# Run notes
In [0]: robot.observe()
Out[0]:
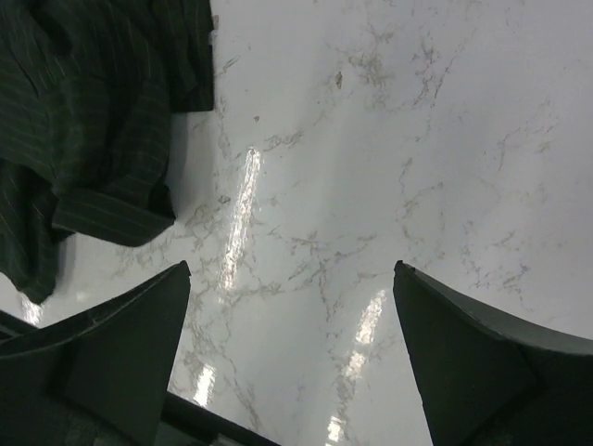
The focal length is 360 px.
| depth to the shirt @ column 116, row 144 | 0.318 metres. |
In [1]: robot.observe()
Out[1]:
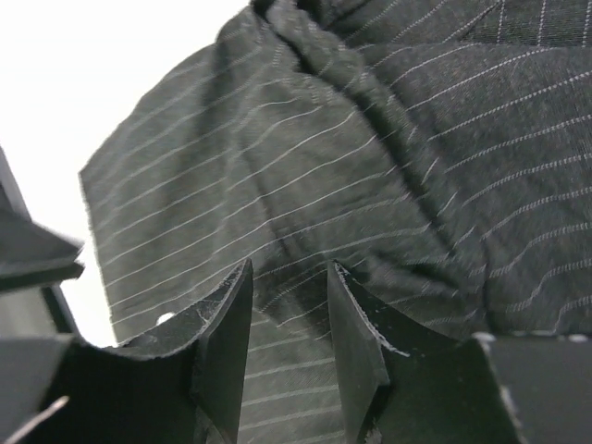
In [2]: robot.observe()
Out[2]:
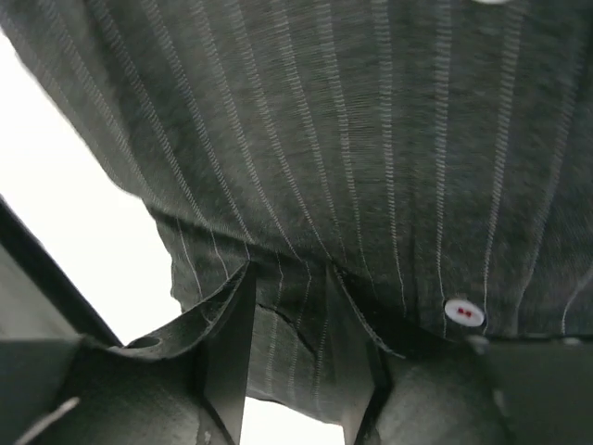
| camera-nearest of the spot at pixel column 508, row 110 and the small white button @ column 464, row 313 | The spot at pixel column 508, row 110. |
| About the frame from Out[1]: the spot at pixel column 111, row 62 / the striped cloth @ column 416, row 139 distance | 0.218 metres. |
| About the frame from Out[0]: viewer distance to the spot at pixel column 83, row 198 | 0.305 metres. |
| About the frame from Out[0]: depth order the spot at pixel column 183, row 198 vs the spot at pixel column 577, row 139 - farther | The spot at pixel column 183, row 198. |
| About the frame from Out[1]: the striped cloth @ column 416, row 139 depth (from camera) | 0.133 metres. |
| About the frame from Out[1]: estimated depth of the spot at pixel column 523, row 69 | 0.119 metres. |
